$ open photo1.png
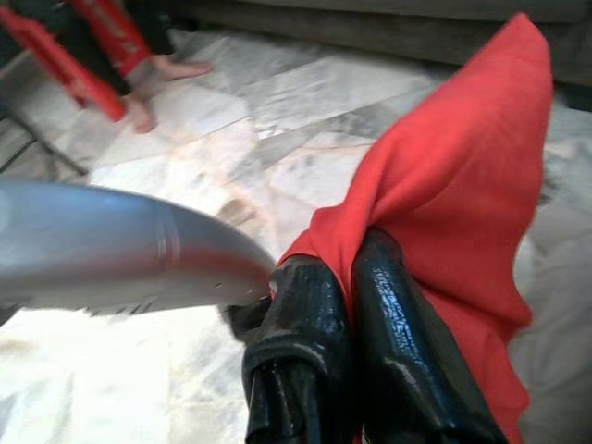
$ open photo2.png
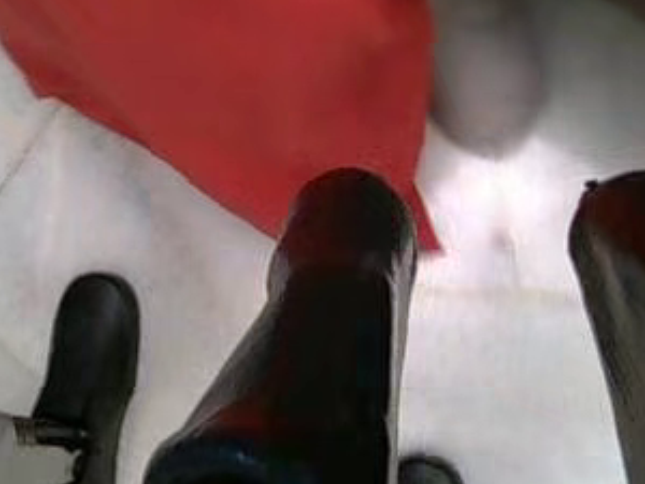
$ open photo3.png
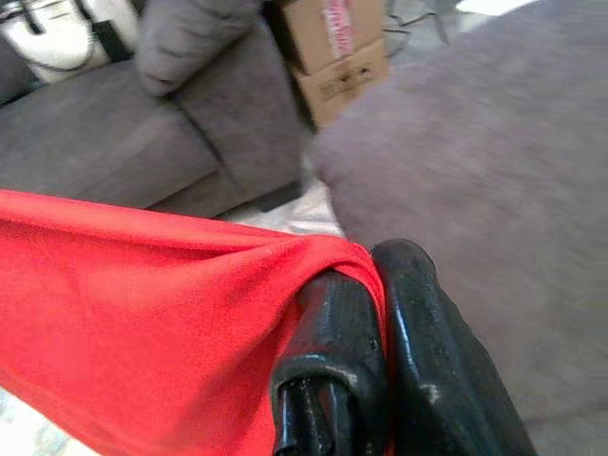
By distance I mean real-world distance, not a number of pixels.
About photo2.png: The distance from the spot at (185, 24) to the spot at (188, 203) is 40.2 centimeters.
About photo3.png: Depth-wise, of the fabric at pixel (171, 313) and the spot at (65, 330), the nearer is the fabric at pixel (171, 313).
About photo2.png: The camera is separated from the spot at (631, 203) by 9.3 centimeters.
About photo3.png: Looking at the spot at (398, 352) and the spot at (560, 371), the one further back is the spot at (560, 371).
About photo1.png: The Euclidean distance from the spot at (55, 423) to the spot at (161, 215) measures 91.5 centimeters.
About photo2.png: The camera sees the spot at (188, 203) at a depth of 68.9 centimeters.
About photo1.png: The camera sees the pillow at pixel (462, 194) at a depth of 11.2 centimeters.
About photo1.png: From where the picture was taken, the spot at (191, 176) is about 117.6 centimeters away.
